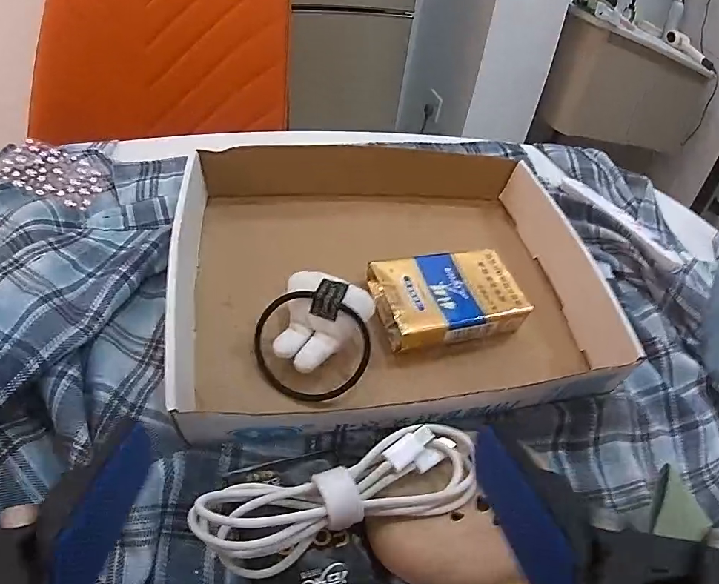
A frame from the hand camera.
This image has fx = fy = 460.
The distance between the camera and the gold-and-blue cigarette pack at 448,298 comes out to 25.1 cm.
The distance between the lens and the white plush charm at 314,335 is 22.1 cm.
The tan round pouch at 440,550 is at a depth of 14.6 cm.
